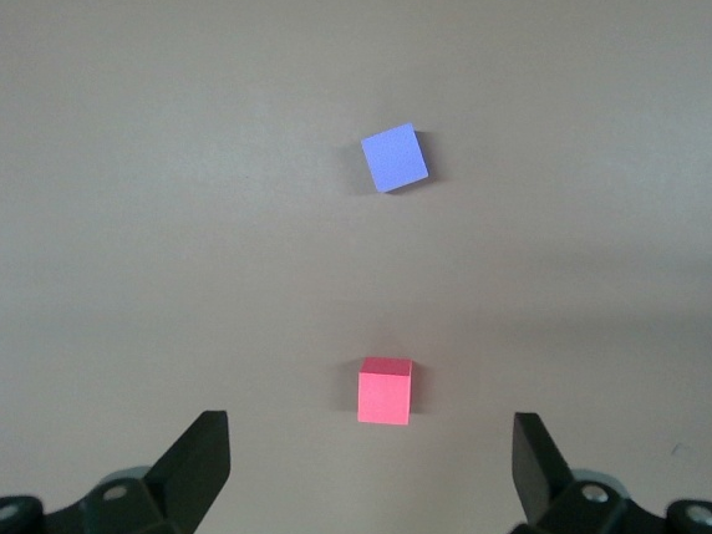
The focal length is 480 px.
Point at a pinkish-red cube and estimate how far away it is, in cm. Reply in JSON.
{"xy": [385, 377], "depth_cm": 57.3}
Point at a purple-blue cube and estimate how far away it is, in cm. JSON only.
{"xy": [392, 152], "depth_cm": 53.8}
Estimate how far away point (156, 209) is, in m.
0.619
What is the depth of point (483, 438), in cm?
63.4
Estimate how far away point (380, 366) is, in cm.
60.2
